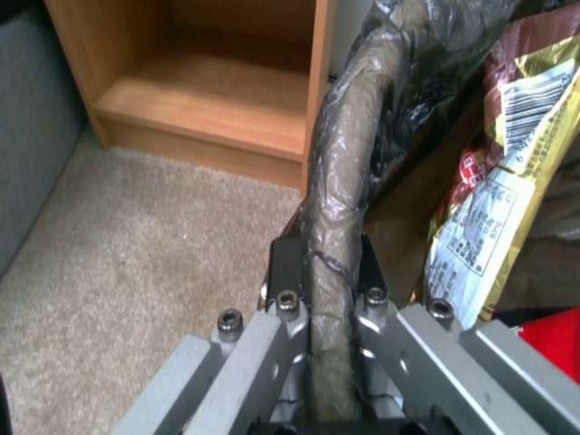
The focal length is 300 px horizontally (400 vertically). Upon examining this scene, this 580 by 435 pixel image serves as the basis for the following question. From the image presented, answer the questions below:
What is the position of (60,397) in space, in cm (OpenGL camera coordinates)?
(-26.7, -15.4, -33.7)

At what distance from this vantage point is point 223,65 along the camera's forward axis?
607mm

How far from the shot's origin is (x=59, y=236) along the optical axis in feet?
1.47

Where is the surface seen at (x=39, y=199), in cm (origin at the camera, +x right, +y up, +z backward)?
(-39.6, 2.3, -45.8)

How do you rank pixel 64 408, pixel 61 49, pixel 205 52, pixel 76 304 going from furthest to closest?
pixel 205 52 → pixel 61 49 → pixel 76 304 → pixel 64 408

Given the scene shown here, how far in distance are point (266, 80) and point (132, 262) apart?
35.2cm

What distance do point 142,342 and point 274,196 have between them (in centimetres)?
26.2

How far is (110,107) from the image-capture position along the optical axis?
0.51 metres

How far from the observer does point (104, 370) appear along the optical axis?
1.158 ft

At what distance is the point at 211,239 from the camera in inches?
18.08

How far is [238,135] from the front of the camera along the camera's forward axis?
19.67 inches

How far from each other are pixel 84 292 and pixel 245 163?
0.926 ft

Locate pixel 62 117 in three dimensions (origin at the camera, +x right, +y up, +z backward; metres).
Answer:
(-0.393, 0.132, -0.502)

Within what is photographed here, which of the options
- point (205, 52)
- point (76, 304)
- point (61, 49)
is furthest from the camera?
point (205, 52)

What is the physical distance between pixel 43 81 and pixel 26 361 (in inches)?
12.33

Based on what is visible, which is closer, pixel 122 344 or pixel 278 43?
pixel 122 344

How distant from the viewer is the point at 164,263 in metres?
0.43

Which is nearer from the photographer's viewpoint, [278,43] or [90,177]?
[90,177]

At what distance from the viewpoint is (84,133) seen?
0.57m

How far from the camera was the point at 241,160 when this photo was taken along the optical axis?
523mm

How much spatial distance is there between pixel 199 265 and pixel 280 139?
0.20 meters

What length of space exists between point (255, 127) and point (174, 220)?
0.584 ft

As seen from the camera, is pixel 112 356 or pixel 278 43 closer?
pixel 112 356
